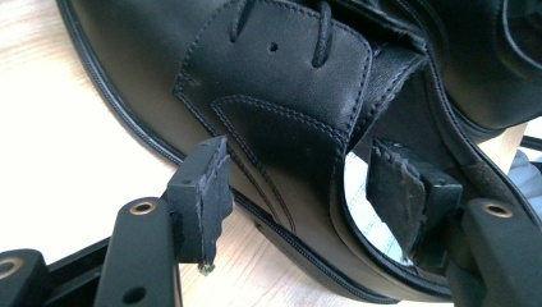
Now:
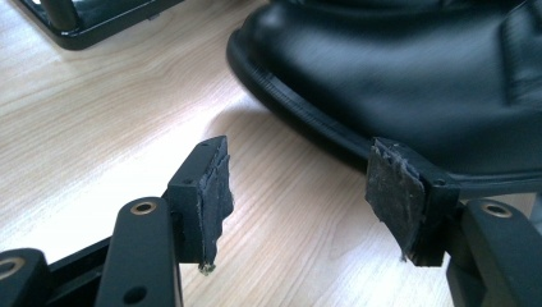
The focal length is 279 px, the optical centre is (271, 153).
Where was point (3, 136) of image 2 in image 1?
out of view
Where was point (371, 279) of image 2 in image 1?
hidden
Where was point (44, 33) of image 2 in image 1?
out of view
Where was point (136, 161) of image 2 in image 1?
[42, 139]
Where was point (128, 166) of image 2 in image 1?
[31, 146]
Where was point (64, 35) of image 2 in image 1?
out of view
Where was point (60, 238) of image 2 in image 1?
out of view
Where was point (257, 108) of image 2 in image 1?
hidden
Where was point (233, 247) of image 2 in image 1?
hidden
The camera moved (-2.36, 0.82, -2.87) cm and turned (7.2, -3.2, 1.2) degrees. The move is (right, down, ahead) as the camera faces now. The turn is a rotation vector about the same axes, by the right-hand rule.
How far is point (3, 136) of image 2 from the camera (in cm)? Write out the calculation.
In image 1: out of view, so can't triangulate
Depth ≈ 16.1 cm
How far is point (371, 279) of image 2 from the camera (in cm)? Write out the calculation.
In image 1: hidden, so can't triangulate
Depth ≈ 19.0 cm
